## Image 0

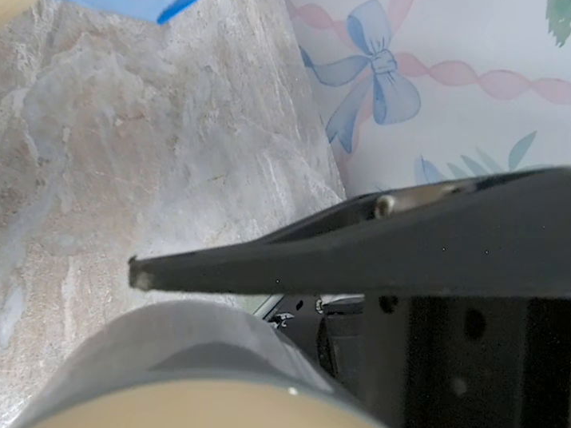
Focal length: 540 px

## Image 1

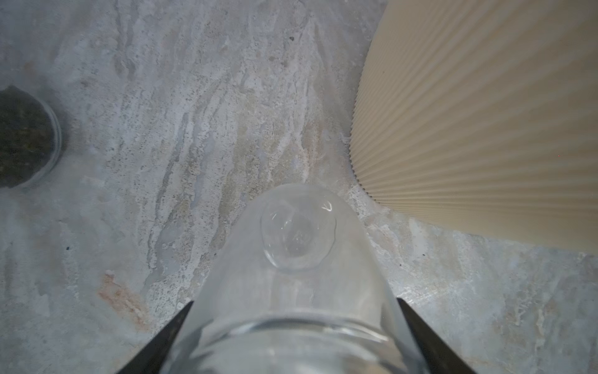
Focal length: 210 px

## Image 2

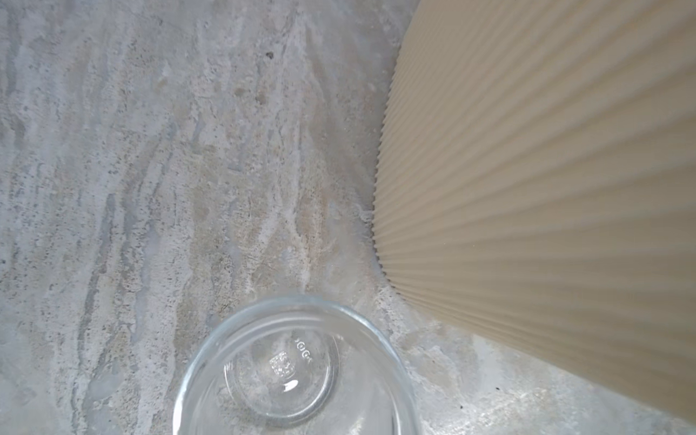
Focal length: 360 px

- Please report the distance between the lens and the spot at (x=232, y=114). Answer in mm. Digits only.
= 212
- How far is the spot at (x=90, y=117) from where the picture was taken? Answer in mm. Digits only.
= 193
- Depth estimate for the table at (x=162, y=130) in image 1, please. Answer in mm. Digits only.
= 188
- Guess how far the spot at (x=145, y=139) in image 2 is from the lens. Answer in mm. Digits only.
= 199
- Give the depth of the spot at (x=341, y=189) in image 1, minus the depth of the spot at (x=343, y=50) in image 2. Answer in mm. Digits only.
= -39
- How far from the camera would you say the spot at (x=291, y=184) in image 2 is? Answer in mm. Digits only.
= 215
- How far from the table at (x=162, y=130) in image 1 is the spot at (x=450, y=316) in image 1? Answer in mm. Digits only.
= 307
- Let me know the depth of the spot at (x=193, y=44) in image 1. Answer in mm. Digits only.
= 197
